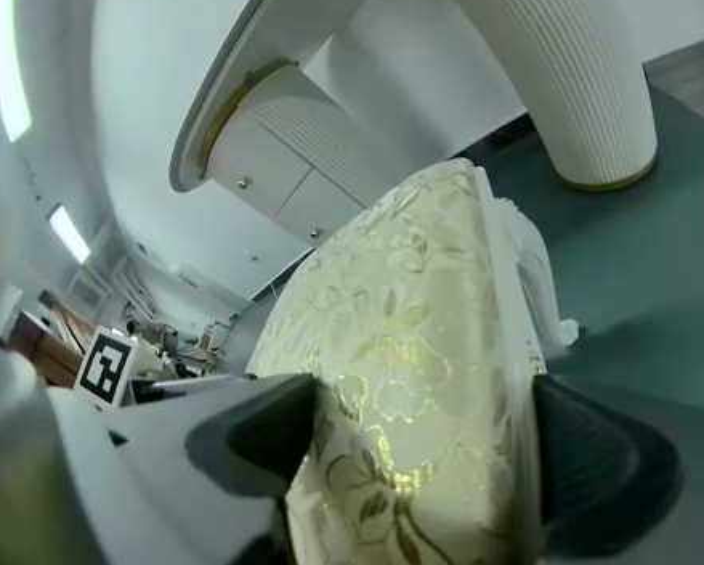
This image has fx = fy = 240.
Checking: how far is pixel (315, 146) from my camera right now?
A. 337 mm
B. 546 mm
B

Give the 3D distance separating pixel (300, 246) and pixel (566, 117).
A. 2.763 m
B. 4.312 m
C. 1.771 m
C

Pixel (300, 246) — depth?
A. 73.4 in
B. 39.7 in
A

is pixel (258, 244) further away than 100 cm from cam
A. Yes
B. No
A

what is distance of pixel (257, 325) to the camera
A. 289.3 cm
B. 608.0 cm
A

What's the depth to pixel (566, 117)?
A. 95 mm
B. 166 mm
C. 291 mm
C

